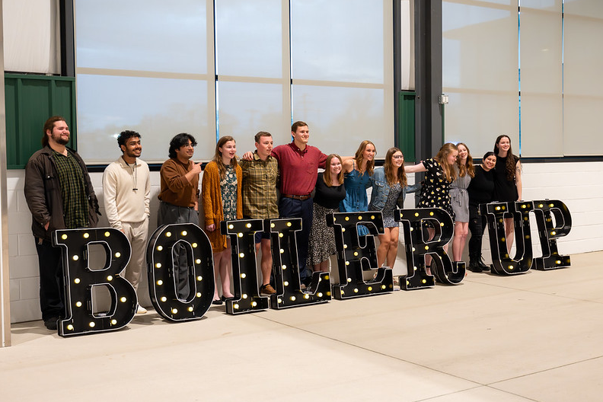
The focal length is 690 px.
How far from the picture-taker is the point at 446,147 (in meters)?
7.64

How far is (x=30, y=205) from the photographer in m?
5.55

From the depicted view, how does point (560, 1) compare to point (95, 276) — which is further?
point (560, 1)

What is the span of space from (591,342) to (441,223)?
2626mm

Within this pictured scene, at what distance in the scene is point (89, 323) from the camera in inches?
210

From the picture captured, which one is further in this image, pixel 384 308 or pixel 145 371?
pixel 384 308

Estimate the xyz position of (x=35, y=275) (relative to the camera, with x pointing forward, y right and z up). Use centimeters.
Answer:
(589, -227, -64)

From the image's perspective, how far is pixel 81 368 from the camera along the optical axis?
14.3 ft

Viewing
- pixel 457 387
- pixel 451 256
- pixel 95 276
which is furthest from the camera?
pixel 451 256

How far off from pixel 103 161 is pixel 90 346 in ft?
6.28

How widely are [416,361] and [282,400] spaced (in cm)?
112

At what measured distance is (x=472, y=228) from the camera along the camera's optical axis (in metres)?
8.22

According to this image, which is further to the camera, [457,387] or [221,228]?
[221,228]

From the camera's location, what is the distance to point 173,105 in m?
6.58

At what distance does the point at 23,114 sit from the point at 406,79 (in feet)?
14.2

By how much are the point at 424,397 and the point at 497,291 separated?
337 cm

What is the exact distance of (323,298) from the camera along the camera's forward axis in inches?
252

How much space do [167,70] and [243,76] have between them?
0.80 metres

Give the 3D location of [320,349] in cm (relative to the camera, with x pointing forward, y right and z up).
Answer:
(475, 13, -102)

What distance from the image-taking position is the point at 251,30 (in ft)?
22.9

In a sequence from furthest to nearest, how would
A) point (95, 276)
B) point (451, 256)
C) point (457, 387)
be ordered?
point (451, 256), point (95, 276), point (457, 387)

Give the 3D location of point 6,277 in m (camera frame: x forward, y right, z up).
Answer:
(4.97, -2.12, -0.55)

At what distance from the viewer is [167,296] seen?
568cm
